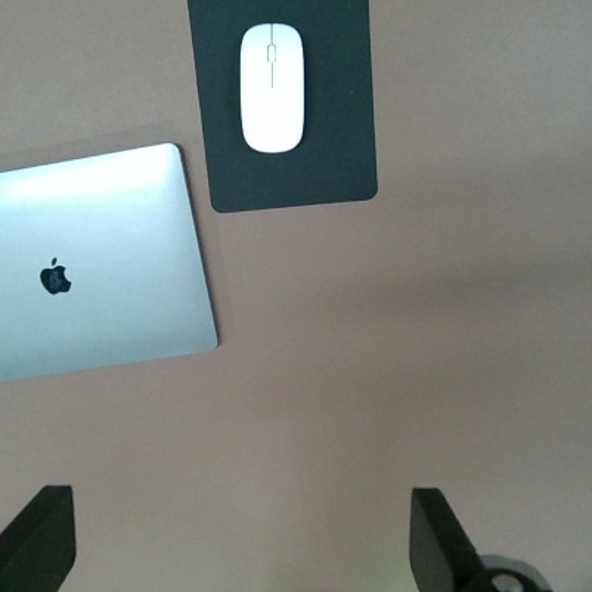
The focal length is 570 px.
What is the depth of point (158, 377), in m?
0.615
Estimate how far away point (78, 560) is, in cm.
67.7
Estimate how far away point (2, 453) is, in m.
0.640
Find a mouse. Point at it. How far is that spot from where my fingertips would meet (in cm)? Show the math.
Where the fingertips would meet: at (241, 517), depth ≈ 16.4 cm
Mouse: at (270, 47), depth ≈ 50.7 cm
Forward = object depth - fingertip depth = 50.7 - 16.4 = 34.3 cm
Right of the fingertips ≈ 0.4 cm
Down from the fingertips ≈ -28.8 cm
Distance = sqrt(forward^2 + right^2 + down^2) = sqrt(34.3^2 + 0.4^2 + (-28.8)^2) = 44.8 cm
